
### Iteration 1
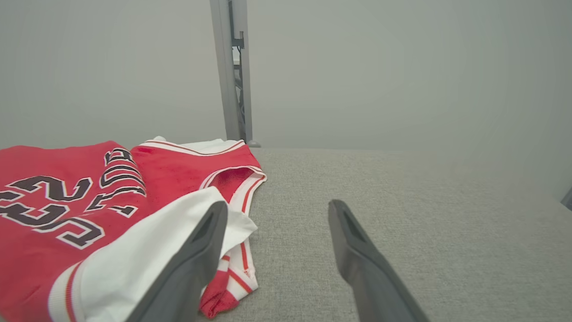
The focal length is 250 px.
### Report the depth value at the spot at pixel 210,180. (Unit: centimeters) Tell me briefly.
The depth is 26.5 centimetres.

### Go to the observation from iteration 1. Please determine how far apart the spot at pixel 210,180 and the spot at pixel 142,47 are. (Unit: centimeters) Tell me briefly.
~47.8 centimetres


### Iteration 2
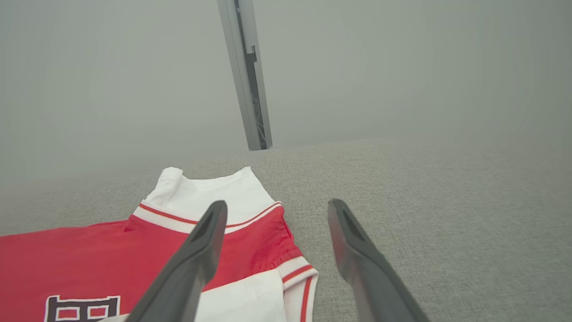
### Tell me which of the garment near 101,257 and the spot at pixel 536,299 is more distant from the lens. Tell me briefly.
Probably the garment near 101,257.

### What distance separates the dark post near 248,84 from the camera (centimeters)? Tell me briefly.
Looks like 65.0 centimetres.

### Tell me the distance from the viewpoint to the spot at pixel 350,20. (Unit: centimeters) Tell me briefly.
Looks like 58.1 centimetres.

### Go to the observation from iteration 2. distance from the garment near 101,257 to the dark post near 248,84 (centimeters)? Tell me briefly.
Somewhere around 52.5 centimetres.

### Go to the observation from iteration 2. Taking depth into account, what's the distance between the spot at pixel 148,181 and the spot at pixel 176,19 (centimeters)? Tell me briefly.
Roughly 41.5 centimetres.

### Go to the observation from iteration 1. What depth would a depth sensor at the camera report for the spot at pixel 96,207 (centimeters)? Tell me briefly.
It's 22.1 centimetres away.

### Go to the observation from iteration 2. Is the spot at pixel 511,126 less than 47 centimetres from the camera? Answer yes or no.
No.

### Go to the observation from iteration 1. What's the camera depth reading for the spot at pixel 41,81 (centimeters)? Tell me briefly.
Somewhere near 60.8 centimetres.

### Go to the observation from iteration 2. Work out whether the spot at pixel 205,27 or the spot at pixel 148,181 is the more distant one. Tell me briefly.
Farther: the spot at pixel 205,27

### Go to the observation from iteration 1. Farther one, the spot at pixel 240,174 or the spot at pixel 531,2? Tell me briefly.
The spot at pixel 531,2, by depth.

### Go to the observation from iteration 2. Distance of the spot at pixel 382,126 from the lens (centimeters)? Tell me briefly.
Its depth is about 67.5 centimetres.

